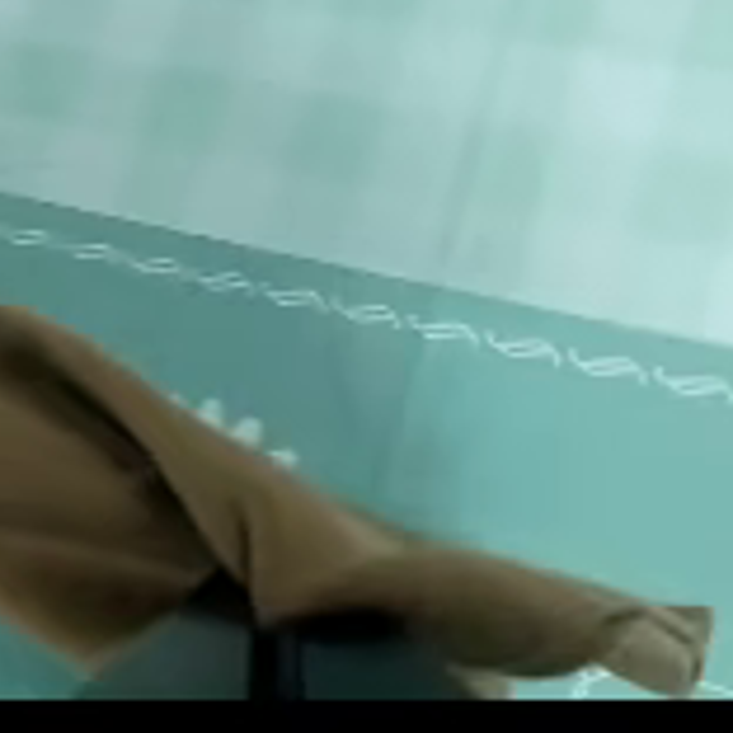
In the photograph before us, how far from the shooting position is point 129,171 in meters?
0.515

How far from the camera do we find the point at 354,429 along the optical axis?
480 mm

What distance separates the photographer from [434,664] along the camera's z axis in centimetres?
14.3

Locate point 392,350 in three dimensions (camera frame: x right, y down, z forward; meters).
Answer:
(0.011, -0.007, 0.485)

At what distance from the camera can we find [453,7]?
1.657 feet

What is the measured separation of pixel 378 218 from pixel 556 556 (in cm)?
16.8

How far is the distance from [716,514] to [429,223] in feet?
0.565

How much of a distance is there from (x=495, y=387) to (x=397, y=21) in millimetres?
179

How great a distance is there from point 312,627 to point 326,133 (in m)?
0.379

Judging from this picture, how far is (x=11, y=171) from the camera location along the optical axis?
526mm

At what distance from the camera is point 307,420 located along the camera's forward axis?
1.589 feet

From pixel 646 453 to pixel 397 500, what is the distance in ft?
0.344

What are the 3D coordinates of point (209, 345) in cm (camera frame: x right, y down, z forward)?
(-7.3, -1.0, 49.5)

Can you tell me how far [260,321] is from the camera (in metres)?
0.494

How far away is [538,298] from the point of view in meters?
0.479

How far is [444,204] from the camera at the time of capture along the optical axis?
1.614 feet

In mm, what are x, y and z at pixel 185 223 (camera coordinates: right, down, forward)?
(-86, -68, 507)

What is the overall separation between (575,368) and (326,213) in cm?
13.2
